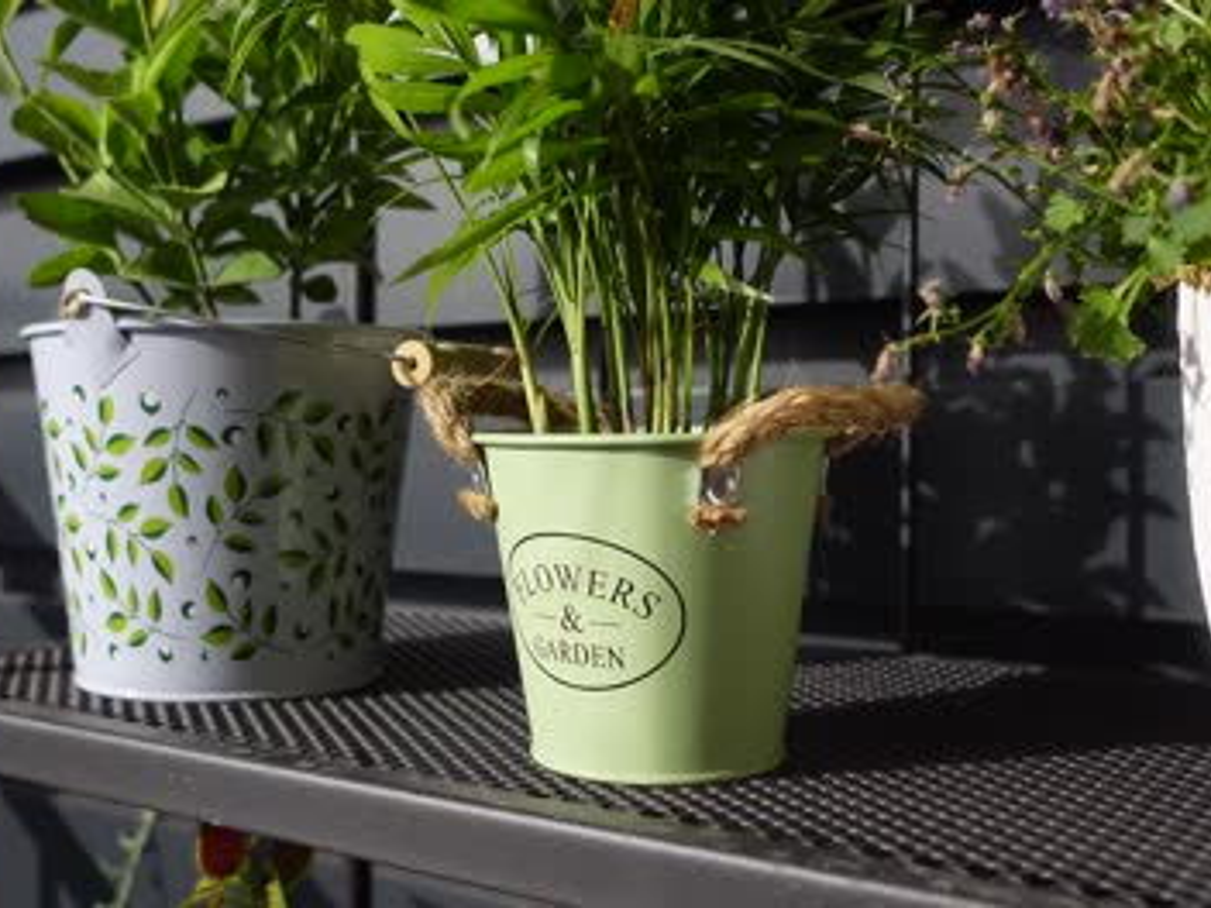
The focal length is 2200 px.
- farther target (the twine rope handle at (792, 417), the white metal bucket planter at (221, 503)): the white metal bucket planter
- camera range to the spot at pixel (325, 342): 89.0 cm
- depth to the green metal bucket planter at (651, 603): 72.1 cm
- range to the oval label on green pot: 73.0 cm
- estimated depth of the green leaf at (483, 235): 70.8 cm
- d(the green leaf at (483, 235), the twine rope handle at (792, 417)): 11.6 cm
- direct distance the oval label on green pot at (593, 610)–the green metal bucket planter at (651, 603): 2.1 cm
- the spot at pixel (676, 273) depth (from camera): 77.0 cm
